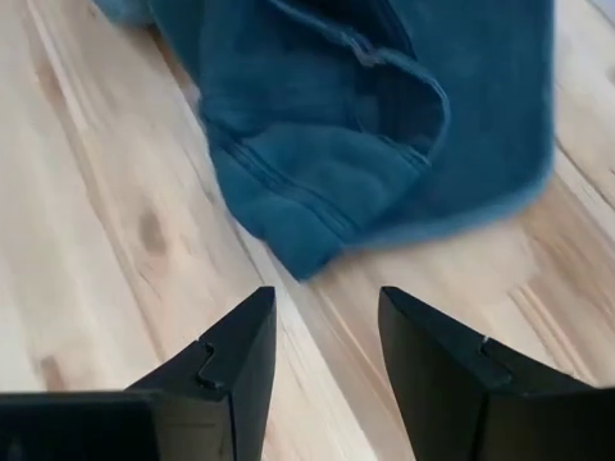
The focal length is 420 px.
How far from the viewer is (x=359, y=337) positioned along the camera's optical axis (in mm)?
239

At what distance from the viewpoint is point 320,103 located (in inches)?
10.11

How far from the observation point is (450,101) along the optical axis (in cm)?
24.0

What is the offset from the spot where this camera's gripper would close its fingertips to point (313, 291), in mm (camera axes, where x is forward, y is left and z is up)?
(142, 4, -18)

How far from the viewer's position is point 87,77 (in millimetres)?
335

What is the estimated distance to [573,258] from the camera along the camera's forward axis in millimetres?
225

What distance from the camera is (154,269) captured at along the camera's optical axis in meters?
0.28

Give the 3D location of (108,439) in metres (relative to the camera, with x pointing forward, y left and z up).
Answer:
(0.035, 0.017, -0.018)

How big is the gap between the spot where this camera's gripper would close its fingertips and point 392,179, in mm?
135

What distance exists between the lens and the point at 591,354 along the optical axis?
212mm

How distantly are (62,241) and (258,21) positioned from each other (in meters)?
0.21

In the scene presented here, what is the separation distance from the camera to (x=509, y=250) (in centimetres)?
23.3

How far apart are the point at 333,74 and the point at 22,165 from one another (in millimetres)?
262

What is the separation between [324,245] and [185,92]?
17.5cm

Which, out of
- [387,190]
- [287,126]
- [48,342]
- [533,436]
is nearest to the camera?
[533,436]

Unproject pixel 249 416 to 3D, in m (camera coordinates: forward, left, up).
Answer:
(0.071, 0.010, -0.032)

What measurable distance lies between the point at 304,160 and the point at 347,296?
0.279ft

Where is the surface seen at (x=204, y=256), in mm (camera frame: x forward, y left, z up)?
(273, 68, -17)

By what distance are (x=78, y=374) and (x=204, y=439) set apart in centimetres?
27.8

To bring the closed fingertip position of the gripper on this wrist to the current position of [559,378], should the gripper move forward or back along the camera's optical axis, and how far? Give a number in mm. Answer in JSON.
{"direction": "back", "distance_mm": 47}

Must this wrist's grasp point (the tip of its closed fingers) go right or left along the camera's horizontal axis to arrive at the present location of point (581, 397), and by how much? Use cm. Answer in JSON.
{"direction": "right", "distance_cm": 2.1}

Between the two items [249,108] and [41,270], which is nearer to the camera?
[249,108]

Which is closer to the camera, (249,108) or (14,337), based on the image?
(249,108)

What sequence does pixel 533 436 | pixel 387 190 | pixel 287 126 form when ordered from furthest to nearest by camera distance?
pixel 287 126, pixel 387 190, pixel 533 436

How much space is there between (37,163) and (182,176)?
0.13m

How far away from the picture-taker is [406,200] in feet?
0.76
